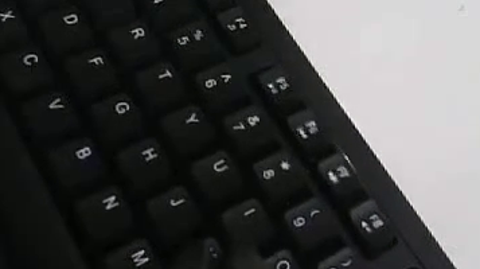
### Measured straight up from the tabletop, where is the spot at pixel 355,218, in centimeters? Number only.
2.4

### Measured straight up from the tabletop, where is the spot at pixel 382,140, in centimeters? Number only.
0.0

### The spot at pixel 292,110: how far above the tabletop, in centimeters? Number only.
2.3

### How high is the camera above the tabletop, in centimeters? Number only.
21.6

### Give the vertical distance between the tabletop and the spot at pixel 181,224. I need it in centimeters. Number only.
2.2

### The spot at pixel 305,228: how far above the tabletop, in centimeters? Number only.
2.3

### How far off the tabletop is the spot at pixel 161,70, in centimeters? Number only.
2.1

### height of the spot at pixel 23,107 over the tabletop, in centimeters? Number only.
1.9

